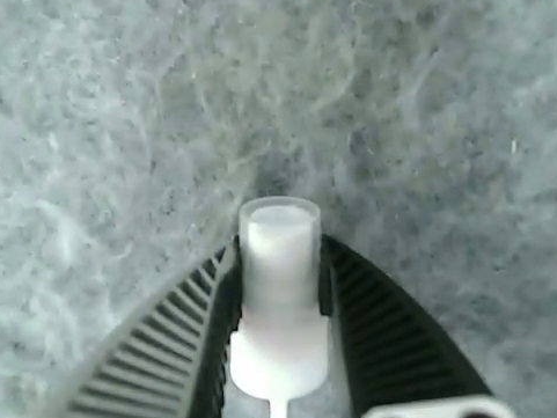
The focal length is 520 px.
Input: So how far away from us is pixel 97,410 in this picture? Use centimetres.
Output: 8.2 cm.
Input: Pixel 357,112 — depth? Use centimetres.
Output: 13.3 cm.
Input: Give the depth of pixel 551,291 relative to the camera. Use centimetres.
Output: 13.1 cm.
Input: what's the real distance pixel 417,217 to pixel 517,81
Use centimetres.
Output: 4.2 cm.
Input: What is the true 3D distance from pixel 357,112 to pixel 226,152? Use centimetres.
Output: 3.6 cm.
